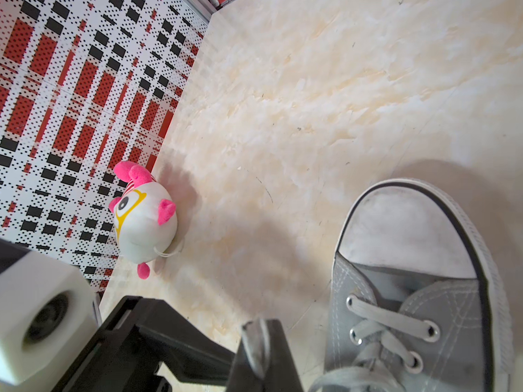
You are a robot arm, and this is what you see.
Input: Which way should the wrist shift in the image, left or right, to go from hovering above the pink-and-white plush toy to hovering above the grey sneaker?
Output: right
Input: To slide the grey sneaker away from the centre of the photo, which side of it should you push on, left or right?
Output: left
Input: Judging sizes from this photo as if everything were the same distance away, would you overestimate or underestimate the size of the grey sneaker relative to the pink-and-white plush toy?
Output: overestimate
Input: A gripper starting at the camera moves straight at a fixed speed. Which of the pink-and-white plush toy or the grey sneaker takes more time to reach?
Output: the pink-and-white plush toy
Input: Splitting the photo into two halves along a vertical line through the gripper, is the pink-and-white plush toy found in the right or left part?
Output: left
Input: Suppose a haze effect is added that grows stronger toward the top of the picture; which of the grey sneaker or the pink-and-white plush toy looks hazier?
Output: the pink-and-white plush toy
